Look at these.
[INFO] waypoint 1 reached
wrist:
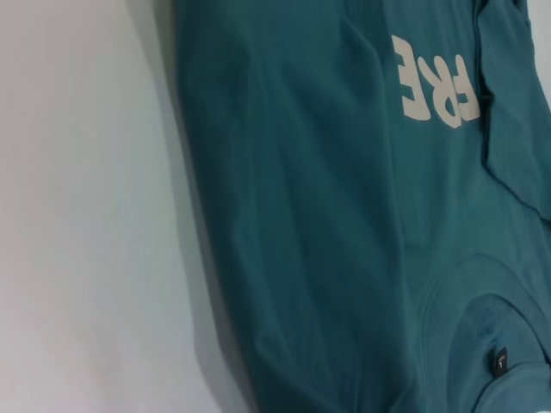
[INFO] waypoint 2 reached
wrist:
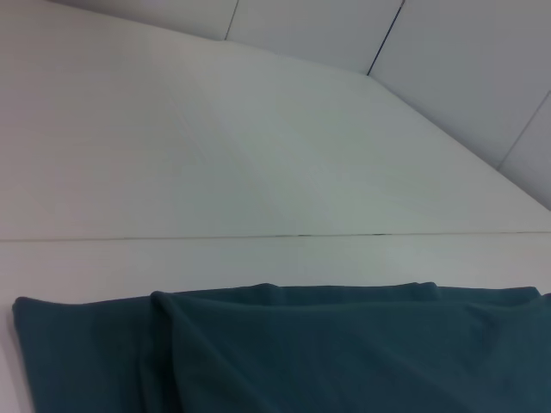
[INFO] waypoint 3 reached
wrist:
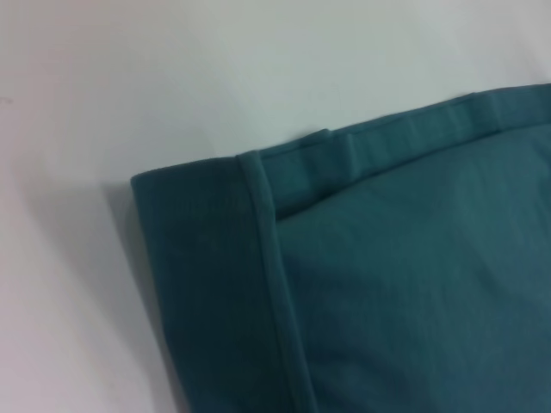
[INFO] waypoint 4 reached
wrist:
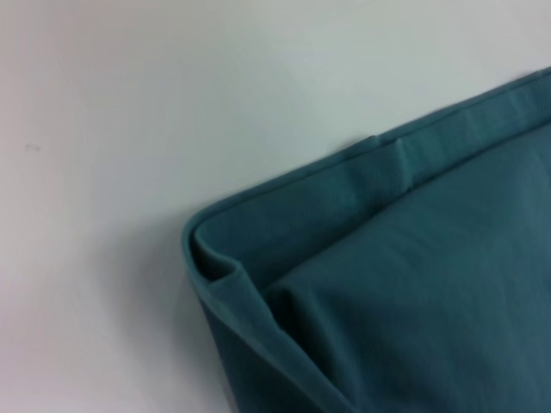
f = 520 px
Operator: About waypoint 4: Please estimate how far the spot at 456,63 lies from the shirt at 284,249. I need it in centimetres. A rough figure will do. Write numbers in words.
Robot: Nineteen centimetres.
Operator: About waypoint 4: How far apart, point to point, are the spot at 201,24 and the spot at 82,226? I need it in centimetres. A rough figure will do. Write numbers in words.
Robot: Twelve centimetres.
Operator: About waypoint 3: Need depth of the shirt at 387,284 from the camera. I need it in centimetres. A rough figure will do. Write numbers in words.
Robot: Twenty-three centimetres.
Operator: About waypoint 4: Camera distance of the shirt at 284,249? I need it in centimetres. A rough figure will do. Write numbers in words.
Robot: Twenty-two centimetres.
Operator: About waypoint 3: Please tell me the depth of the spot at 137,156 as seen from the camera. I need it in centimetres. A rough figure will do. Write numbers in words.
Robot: Twenty-two centimetres.
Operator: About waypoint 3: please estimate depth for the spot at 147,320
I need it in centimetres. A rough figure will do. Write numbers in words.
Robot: Twenty centimetres.
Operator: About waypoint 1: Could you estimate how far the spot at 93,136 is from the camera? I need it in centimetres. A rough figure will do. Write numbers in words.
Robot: Seventeen centimetres.
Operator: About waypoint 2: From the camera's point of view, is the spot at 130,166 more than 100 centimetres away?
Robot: No.
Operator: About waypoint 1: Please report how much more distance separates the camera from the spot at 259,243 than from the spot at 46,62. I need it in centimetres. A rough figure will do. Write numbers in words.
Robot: Three centimetres.
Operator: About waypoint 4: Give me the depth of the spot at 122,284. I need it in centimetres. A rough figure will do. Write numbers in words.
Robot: Nineteen centimetres.
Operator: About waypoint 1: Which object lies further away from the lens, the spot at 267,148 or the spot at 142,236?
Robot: The spot at 267,148.
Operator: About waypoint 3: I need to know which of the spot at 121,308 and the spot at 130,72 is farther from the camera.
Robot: The spot at 130,72.
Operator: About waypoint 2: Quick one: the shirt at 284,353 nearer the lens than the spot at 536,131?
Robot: Yes.
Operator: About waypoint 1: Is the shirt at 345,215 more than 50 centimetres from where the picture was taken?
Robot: No.
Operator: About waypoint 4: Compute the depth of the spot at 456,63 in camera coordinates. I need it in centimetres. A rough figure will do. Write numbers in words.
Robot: Thirty-three centimetres.
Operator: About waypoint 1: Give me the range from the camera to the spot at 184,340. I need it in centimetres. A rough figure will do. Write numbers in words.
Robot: Seventeen centimetres.
